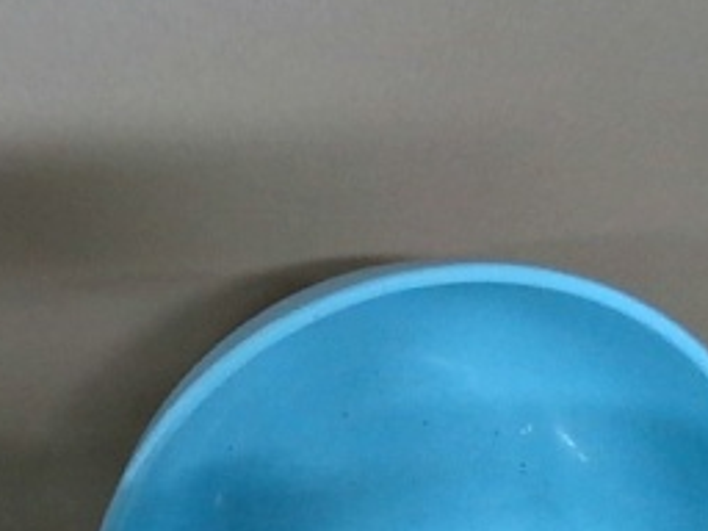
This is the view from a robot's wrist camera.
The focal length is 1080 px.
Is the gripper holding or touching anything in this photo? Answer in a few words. No gripper is visible
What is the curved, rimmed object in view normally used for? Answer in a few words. Holding or serving food
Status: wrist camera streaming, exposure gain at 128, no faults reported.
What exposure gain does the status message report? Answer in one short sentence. The exposure gain is 128.
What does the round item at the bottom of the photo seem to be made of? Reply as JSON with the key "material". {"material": "glazed ceramic or plastic"}
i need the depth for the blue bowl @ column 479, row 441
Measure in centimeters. 24.4
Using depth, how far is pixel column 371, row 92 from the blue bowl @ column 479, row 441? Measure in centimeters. 8.0
